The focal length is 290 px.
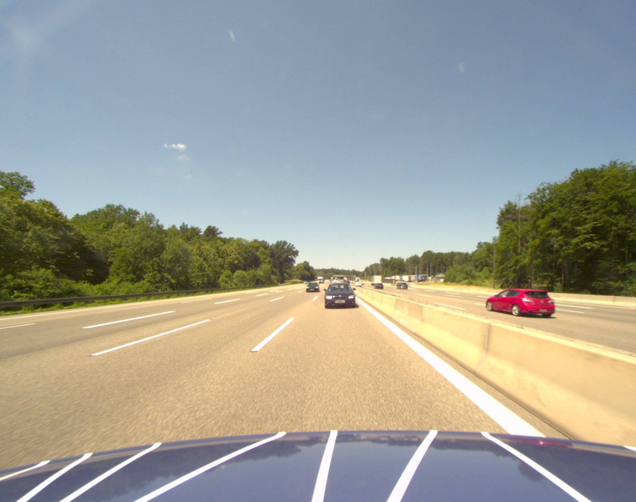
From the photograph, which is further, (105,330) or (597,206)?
(597,206)

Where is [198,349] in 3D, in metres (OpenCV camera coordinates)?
(-3.06, 2.56, 7.52)

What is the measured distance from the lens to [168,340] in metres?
8.80

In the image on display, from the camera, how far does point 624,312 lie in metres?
18.6

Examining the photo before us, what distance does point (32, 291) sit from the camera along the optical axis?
25.7 m

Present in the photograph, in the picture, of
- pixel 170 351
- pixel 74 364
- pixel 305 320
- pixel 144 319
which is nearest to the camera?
pixel 74 364

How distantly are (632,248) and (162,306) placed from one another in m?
79.4

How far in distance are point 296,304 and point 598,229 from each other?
72.4 metres

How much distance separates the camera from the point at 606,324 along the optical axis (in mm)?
12943

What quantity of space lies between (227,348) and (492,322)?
11.6 meters

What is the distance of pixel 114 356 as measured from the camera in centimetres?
698

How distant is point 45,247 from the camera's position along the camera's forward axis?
27.0 meters

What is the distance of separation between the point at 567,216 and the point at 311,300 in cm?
6315

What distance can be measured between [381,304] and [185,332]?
29.5 feet

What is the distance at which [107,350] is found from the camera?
7.74 meters

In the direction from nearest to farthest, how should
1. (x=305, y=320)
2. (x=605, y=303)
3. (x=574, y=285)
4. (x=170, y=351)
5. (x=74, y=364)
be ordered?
(x=74, y=364) < (x=170, y=351) < (x=305, y=320) < (x=605, y=303) < (x=574, y=285)

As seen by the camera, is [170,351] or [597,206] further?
[597,206]

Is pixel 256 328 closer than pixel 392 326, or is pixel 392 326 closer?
pixel 392 326

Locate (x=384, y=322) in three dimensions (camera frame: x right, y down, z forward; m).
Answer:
(2.59, 2.80, 11.06)

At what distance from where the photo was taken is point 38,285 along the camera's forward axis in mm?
24805

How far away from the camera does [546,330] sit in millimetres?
10825

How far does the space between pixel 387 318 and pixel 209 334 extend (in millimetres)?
6788

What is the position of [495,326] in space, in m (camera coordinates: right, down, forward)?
(7.37, 3.16, 11.51)
